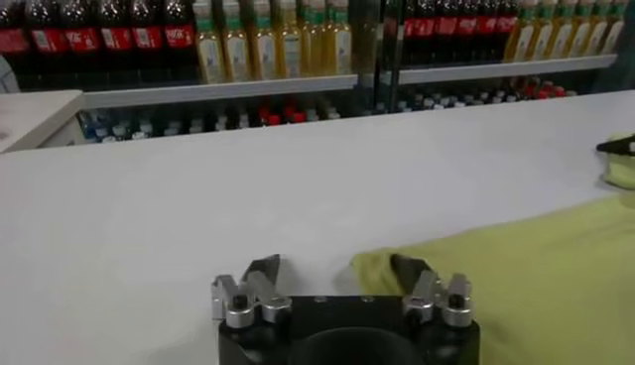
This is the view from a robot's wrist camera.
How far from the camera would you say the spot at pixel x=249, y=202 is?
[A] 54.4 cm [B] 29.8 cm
[B] 29.8 cm
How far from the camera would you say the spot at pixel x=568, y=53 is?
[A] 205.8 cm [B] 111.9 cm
[B] 111.9 cm
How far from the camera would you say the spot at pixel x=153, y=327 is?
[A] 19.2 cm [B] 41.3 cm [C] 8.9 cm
[A] 19.2 cm
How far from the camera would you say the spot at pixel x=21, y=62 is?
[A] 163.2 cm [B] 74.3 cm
[B] 74.3 cm
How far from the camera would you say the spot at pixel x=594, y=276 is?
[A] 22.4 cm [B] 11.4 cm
[A] 22.4 cm
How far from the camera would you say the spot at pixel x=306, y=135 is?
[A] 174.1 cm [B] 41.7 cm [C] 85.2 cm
[B] 41.7 cm
